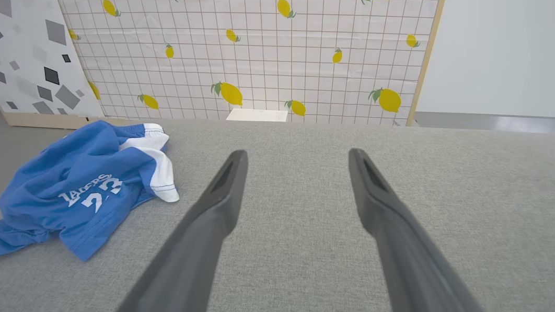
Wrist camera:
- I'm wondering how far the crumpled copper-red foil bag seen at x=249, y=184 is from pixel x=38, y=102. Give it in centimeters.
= No crumpled copper-red foil bag in view
- Please estimate how far pixel x=243, y=73 lies from pixel x=98, y=48. Give it in centimeters.
= 53.7
- Looking at this photo, what's the depth of pixel x=332, y=227, in centimeters?
= 25.6
- Point to the garment.
= x=77, y=185
